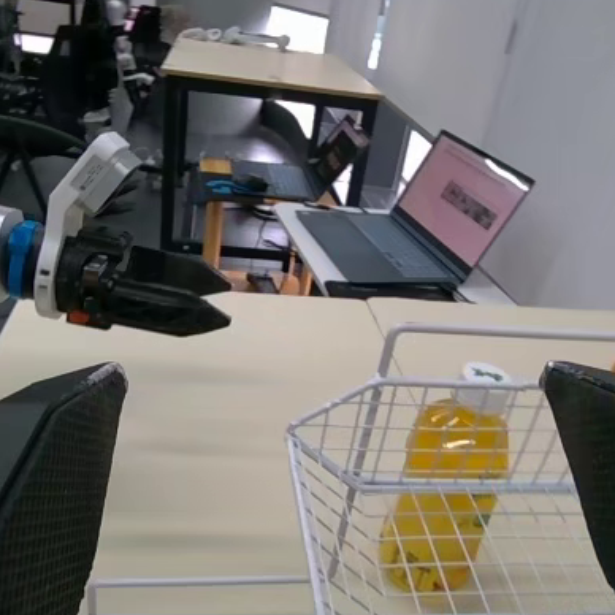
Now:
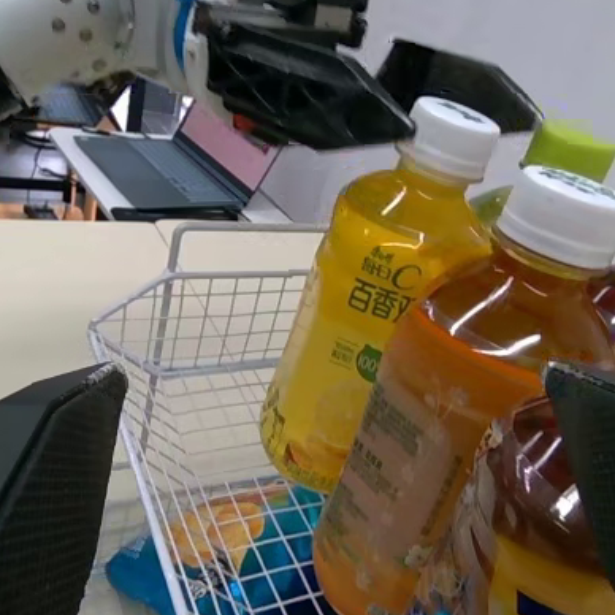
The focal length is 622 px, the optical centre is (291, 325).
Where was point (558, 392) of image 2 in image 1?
on the gripper
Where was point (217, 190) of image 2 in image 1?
[433, 266]
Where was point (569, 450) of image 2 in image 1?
on the gripper
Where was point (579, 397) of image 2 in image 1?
on the gripper
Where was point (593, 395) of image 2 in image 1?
on the gripper
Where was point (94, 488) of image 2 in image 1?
on the gripper
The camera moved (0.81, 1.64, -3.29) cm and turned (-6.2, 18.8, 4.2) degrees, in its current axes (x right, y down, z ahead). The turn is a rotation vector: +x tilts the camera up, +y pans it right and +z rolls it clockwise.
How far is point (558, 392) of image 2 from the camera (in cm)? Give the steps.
Same point in image 1: it moves with the camera, so can't triangulate
Depth ≈ 10.4 cm
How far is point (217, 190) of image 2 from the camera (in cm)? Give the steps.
Same point in image 1: (433, 266)
Lens distortion: small
With the camera's turn undone = (433, 266) rotated by (6.2, -18.8, -4.2) degrees = (220, 196)
Parallax in y = 196 - 190 = 6 px, too small to triangulate
Depth ≈ 113.2 cm
